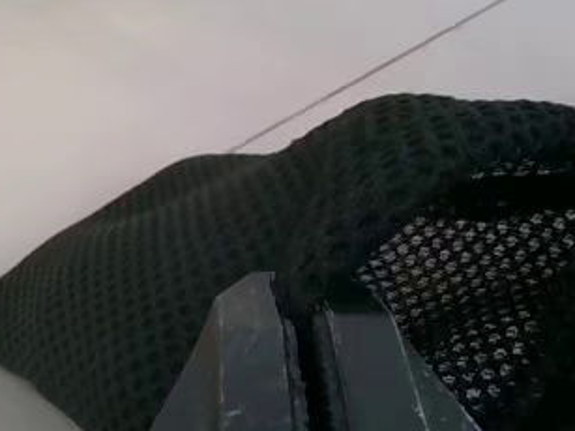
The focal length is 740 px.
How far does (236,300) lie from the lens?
0.08 meters

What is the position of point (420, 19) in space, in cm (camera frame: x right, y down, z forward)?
(5.3, -7.9, 30.8)

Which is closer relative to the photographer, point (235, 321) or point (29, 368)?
point (235, 321)

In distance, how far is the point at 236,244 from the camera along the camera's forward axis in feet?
0.38

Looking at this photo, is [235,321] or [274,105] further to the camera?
[274,105]

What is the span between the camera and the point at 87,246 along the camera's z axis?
0.486 feet

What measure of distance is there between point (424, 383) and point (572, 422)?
0.07m

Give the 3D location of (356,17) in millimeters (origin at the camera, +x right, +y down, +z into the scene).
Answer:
(27, -80, 306)

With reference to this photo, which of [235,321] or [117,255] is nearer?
[235,321]

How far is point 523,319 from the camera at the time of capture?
13.4 centimetres

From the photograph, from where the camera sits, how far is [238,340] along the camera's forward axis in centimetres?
7.3

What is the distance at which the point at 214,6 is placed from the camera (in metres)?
0.30

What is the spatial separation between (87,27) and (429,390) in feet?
0.83

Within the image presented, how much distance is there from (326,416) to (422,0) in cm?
27.9

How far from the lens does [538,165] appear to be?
4.50 inches

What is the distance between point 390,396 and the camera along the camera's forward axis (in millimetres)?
68

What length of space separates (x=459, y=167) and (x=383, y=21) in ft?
0.72

